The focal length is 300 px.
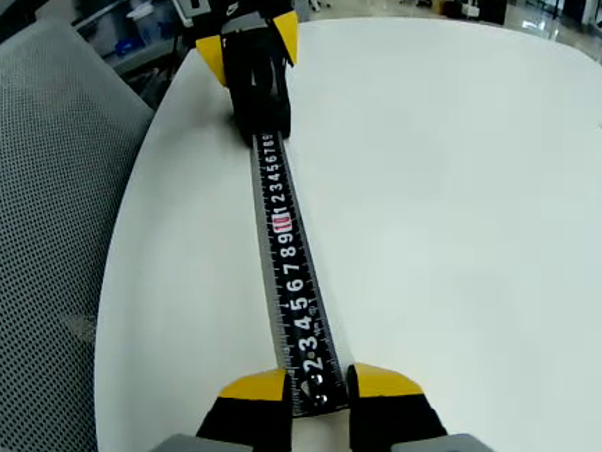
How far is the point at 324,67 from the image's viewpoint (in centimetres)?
32.7

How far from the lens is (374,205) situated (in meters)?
0.182

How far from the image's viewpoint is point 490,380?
107mm

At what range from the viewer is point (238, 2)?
18.3 cm

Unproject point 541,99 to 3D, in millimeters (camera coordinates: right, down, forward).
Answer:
(310, -170, 261)

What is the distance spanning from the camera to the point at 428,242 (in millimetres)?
160

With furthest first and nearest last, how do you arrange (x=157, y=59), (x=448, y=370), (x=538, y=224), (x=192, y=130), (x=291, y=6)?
(x=157, y=59) → (x=192, y=130) → (x=291, y=6) → (x=538, y=224) → (x=448, y=370)

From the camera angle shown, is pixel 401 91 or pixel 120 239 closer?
pixel 120 239

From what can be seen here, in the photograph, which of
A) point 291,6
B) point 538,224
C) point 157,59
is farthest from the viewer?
point 157,59

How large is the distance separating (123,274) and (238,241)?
0.088 meters

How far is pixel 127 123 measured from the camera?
285 mm

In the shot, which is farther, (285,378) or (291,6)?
(291,6)

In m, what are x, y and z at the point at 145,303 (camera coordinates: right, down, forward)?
(-0.097, 0.047, 0.159)

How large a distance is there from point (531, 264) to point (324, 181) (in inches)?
5.90

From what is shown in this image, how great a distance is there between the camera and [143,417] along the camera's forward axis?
0.379ft

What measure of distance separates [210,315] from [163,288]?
0.039 metres

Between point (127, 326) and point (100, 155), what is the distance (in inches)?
7.38

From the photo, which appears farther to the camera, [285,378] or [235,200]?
[235,200]

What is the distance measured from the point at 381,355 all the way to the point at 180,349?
0.105m

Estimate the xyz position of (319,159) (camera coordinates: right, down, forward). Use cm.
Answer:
(1.3, -5.0, 21.6)

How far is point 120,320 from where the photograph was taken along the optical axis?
0.502 feet

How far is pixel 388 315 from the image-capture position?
138 millimetres

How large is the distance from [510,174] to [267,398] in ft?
0.740
